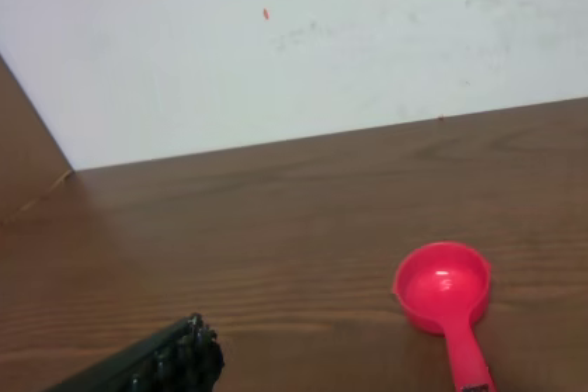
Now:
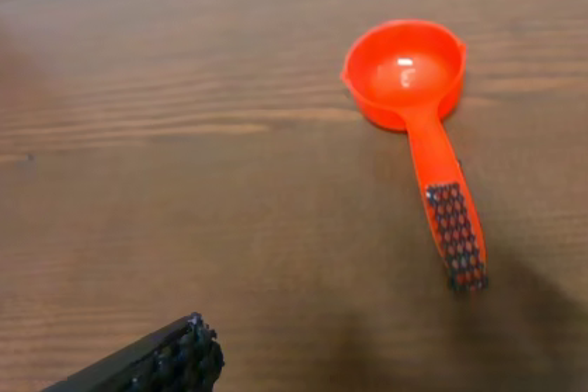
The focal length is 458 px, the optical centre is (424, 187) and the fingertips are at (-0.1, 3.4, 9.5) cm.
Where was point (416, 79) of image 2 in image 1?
[451, 290]
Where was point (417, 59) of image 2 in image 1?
[452, 274]
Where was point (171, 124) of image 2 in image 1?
[250, 321]
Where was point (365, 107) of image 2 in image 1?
[410, 315]
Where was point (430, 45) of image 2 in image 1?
[461, 264]
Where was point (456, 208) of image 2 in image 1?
out of view
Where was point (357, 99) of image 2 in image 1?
[404, 308]
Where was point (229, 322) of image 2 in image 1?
out of view
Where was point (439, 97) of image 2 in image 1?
[470, 308]
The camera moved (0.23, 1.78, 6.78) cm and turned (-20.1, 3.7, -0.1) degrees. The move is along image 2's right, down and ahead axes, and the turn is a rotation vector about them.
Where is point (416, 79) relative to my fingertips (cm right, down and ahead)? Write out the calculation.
Match in image 1: (451, 290)
Lens distortion: small
Without the rotation = (451, 290) rotated by (20.1, -3.7, 0.1) degrees = (421, 127)
Disparity in y = 127 - 79 = 48 px
Pixels from centre = 127 - 187 = -60 px
Depth = (focal length * move down - pixels from centre * move ahead) / disparity = (458 * 1.78 - (-60) * 6.78) / 48 = (815.24 - (-406.8)) / 48 = 1222.04 / 48 = 25.5 cm
Right of the camera = (x - centre x) * depth / focal length = (416 - 424) * 25.5 / 458 = -0.4 cm
Down from the camera = (y - centre y) * depth / focal length = (79 - 187) * 25.5 / 458 = -6.0 cm
From the fingertips = (right, down, depth) - fingertips = (-0.4, -6.0, 25.5) - (-0.1, 3.4, 9.5) = (-0.3, -9.4, 16.0) cm
Between the fingers? no
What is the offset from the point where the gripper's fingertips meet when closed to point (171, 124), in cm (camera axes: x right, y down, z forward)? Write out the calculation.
Match in image 1: (250, 321)
Lens distortion: small
Without the rotation = (250, 321) rotated by (20.1, -3.7, 0.1) degrees = (223, 158)
Disparity in x = 223 - 171 = 52 px
Pixels from centre = 223 - 424 = -201 px
Depth = (focal length * move right - pixels from centre * move ahead) / disparity = (458 * 0.23 - (-201) * 6.78) / 52 = (105.34 - (-1362.78)) / 52 = 1468.12 / 52 = 28.2 cm
Right of the camera ≈ -15.8 cm
Down from the camera ≈ -3.9 cm
From the fingertips = (right, down, depth) - fingertips = (-15.8, -3.9, 28.2) - (-0.1, 3.4, 9.5) = (-15.7, -7.3, 18.7) cm
Between the fingers? no
